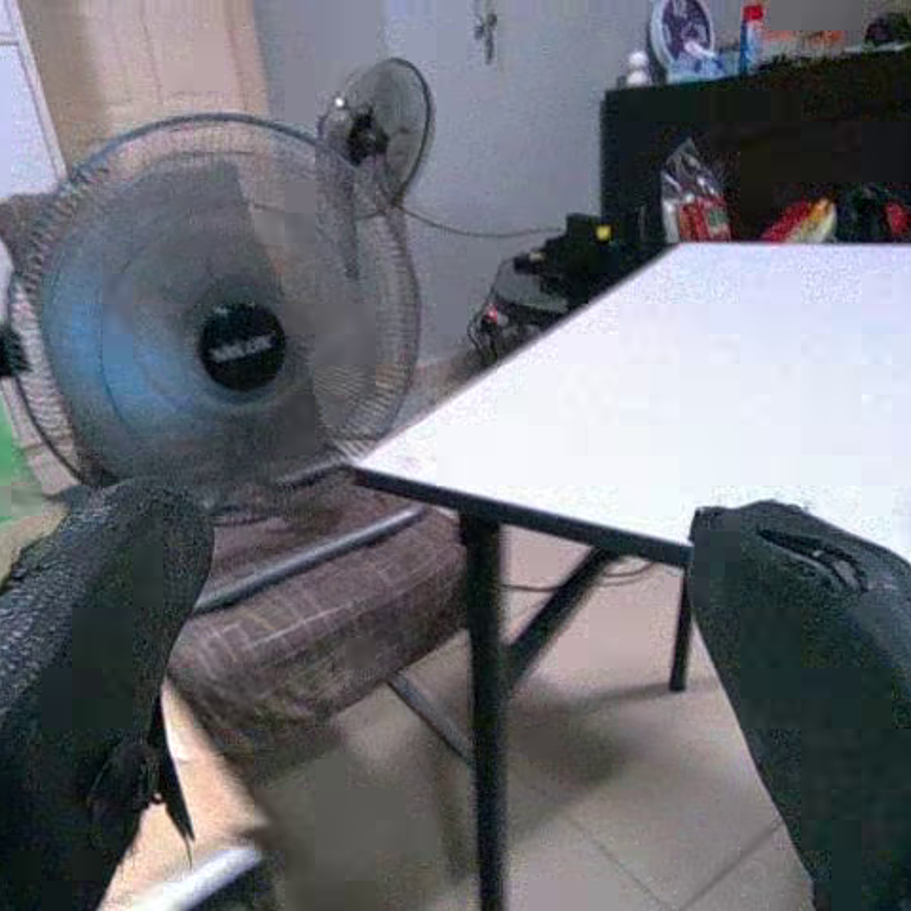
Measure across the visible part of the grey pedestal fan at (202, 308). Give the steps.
Real size ~ 42.1 cm
Edge pixels: (26, 256), (412, 370)
Size in the image = sqrt((412 - 26)**2 + (370 - 256)**2) = 402 px
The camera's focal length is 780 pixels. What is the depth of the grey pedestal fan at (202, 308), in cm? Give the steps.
Distance from the camera = focal length * real size / size in the image = 780 * 42.1 / 402 = 81.7 cm
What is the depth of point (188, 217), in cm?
75.8
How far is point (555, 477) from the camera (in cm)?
48.1
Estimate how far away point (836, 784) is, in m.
0.072
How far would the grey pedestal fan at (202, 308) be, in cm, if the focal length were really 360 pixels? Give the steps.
Distance from the camera = focal length * real size / size in the image = 360 * 42.1 / 402 = 37.7 cm
